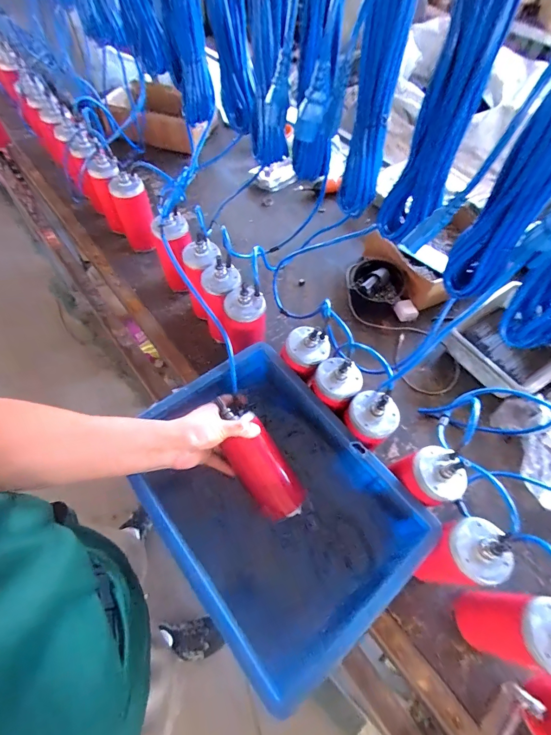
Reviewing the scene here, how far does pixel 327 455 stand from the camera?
556 mm

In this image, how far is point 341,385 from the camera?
0.544 meters

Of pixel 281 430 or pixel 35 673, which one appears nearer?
pixel 35 673

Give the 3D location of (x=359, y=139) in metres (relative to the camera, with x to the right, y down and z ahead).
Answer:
(0.103, -0.281, 0.429)

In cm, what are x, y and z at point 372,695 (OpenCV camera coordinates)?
(13.9, 47.0, 49.7)

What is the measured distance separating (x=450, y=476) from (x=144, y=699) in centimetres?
47.7

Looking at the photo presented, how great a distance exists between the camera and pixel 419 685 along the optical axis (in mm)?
490

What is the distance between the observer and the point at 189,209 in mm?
956

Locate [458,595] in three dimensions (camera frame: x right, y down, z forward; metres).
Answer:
(0.286, 0.356, 0.542)

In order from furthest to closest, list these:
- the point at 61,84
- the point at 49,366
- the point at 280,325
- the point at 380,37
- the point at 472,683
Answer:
1. the point at 49,366
2. the point at 61,84
3. the point at 280,325
4. the point at 472,683
5. the point at 380,37

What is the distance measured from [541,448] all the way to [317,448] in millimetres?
435

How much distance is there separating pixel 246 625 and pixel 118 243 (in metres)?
0.872

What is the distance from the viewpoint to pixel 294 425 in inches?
22.97

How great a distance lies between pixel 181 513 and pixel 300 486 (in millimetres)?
194

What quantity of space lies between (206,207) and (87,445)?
95.1 centimetres

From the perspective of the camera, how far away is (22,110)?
3.178ft

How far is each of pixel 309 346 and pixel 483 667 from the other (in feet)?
1.767

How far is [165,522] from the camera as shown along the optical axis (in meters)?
0.456

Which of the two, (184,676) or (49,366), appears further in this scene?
(49,366)

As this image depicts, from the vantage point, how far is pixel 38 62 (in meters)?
1.002

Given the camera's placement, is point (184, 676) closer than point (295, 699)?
No

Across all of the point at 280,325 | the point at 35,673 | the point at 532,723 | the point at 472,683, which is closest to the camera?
the point at 35,673

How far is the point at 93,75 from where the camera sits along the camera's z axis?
1062mm
